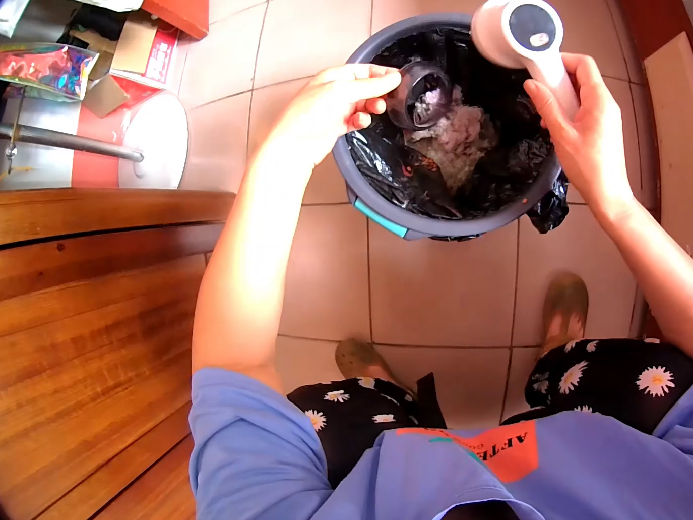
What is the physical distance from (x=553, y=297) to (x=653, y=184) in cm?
36.5

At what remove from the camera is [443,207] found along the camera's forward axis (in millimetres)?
333

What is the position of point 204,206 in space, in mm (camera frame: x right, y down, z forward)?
(-266, -95, 522)

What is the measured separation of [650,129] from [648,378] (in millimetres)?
598

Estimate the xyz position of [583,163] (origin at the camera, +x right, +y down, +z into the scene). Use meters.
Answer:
(0.172, -0.073, 0.172)

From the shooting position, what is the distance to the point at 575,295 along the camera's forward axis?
47.9 cm

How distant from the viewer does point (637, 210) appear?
164 millimetres

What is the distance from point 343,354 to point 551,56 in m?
0.624

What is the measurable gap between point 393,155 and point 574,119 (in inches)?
9.28

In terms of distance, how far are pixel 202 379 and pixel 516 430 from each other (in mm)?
307

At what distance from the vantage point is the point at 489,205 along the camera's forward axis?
1.011 feet

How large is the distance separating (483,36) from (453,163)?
231mm

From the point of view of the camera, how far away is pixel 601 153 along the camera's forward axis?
16.1 cm

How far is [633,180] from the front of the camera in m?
0.429

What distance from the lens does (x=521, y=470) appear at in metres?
0.187

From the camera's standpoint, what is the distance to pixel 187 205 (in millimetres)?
507

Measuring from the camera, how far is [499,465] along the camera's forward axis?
0.707ft

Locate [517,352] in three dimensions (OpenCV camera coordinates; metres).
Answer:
(0.358, 0.203, 0.571)
